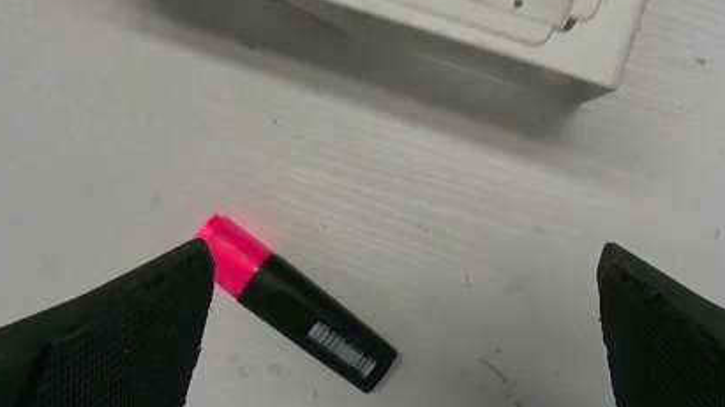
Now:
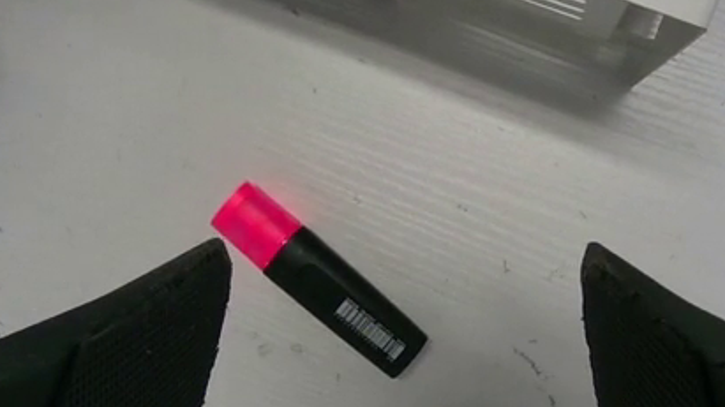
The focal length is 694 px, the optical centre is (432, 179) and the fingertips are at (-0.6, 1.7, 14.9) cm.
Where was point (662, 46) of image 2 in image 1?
[590, 87]
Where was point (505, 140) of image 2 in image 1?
[460, 161]
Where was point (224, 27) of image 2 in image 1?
[184, 64]
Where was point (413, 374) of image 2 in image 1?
[386, 388]
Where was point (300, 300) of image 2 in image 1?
[274, 324]
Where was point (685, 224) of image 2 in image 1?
[637, 233]
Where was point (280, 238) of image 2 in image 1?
[251, 266]
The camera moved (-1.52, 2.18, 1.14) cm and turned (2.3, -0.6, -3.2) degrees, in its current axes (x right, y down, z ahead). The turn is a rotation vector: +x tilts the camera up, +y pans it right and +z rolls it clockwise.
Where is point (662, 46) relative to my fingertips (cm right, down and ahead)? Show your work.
In image 1: (590, 87)
Lens distortion: small
Without the rotation = (590, 87) rotated by (-2.3, 0.6, 3.2) degrees = (601, 124)
Disparity in y = 124 - 46 = 78 px
Pixels from centre = 124 - 179 = -55 px
Depth = (focal length * move down - pixels from centre * move ahead) / disparity = (694 * 2.18 - (-55) * 1.14) / 78 = (1512.92 - (-62.7)) / 78 = 1575.62 / 78 = 20.2 cm
Right of the camera = (x - centre x) * depth / focal length = (662 - 432) * 20.2 / 694 = 6.7 cm
Down from the camera = (y - centre y) * depth / focal length = (46 - 179) * 20.2 / 694 = -3.9 cm
Offset = (right, down, depth) - fingertips = (6.7, -3.9, 20.2) - (-0.6, 1.7, 14.9) = (7.3, -5.6, 5.3) cm
If I closed now, would that point be between the fingertips? no
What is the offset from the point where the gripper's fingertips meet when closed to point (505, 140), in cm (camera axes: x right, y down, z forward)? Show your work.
In image 1: (460, 161)
Lens distortion: small
Without the rotation = (460, 161) rotated by (-2.3, 0.6, 3.2) degrees = (467, 191)
Disparity in y = 191 - 140 = 51 px
Pixels from centre = 191 - 179 = 12 px
Depth = (focal length * move down - pixels from centre * move ahead) / disparity = (694 * 2.18 - 12 * 1.14) / 51 = (1512.92 - 13.68) / 51 = 1499.24 / 51 = 29.4 cm
Right of the camera = (x - centre x) * depth / focal length = (505 - 432) * 29.4 / 694 = 3.1 cm
Down from the camera = (y - centre y) * depth / focal length = (140 - 179) * 29.4 / 694 = -1.7 cm
Offset = (right, down, depth) - fingertips = (3.1, -1.7, 29.4) - (-0.6, 1.7, 14.9) = (3.7, -3.4, 14.5) cm
If I closed now, would that point be between the fingertips? no
